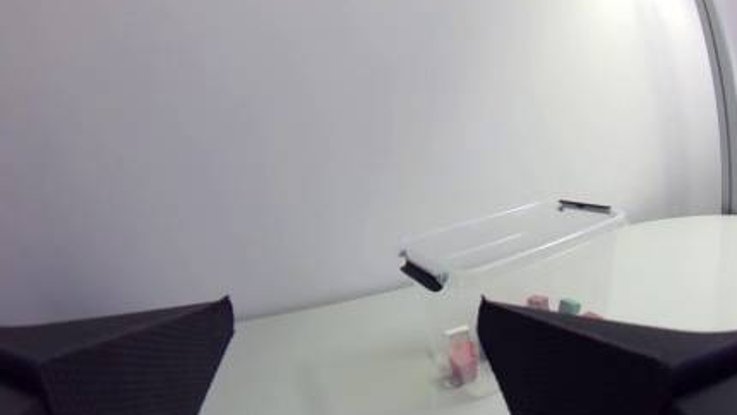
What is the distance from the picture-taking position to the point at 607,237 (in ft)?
1.397

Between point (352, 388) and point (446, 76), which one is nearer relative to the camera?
point (352, 388)

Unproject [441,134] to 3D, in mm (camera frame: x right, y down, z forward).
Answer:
(158, -157, 819)

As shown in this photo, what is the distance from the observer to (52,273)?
28.34 inches

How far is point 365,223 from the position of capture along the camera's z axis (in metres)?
0.821

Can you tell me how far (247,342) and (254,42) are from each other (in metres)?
0.605

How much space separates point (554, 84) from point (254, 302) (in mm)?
872

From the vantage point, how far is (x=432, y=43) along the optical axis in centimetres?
78.9

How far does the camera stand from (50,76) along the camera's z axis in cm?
65.8

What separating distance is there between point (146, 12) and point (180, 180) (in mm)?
396

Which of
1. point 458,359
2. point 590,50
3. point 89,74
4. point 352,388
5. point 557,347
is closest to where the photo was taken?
point 557,347

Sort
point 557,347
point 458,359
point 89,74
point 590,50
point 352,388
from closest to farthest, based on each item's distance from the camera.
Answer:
1. point 557,347
2. point 458,359
3. point 352,388
4. point 89,74
5. point 590,50

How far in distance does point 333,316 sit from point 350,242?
162mm

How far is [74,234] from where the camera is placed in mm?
720

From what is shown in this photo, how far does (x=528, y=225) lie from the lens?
0.588 meters

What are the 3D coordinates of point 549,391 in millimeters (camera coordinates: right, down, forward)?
(38, 38, 69)

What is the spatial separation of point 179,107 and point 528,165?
2.604 ft

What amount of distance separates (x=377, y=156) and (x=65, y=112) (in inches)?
29.02

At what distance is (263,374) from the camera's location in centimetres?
56.3

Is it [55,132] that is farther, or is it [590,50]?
[590,50]

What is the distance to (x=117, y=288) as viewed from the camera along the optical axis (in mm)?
754

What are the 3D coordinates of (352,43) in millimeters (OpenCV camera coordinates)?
(-32, -343, 764)

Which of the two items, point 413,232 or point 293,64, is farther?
point 413,232
